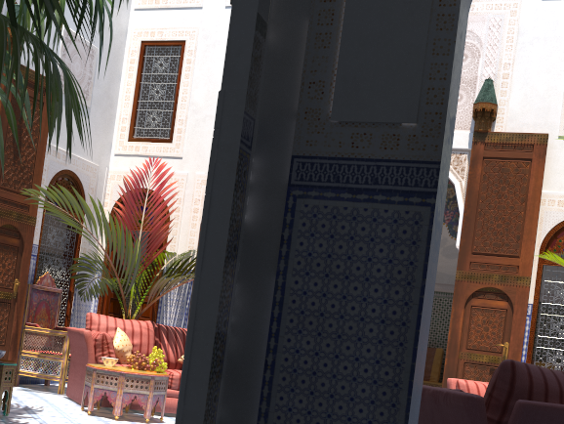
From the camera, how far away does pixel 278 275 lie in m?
2.56

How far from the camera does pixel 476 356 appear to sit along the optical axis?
22.2ft

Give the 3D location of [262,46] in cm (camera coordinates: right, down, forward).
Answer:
(-6, -50, 270)

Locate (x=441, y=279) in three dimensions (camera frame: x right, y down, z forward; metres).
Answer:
(1.73, 0.74, 9.32)

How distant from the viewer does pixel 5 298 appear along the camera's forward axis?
21.9 ft

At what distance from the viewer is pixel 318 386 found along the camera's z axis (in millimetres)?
2458

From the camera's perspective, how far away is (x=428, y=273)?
230 centimetres

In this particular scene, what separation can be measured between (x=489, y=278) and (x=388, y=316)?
4.60 metres

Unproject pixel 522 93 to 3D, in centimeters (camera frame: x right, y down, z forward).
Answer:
(192, -93, 710)

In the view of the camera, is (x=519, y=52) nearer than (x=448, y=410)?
No

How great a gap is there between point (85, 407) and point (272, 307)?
12.2 ft

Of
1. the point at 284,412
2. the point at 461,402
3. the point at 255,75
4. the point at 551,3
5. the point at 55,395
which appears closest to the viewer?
the point at 284,412

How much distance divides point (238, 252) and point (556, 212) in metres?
4.78

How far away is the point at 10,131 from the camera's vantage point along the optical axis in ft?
21.9

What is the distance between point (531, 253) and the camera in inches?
266

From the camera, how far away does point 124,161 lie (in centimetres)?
820

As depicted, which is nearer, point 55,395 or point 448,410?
point 448,410

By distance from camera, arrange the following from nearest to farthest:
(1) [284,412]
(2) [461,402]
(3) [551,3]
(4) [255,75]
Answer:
(1) [284,412] < (4) [255,75] < (2) [461,402] < (3) [551,3]

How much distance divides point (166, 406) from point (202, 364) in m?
4.01

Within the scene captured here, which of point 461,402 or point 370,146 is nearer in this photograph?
point 370,146

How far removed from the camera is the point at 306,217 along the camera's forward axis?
2.57 m

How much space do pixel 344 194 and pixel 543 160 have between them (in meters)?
4.73

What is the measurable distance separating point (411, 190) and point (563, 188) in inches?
187
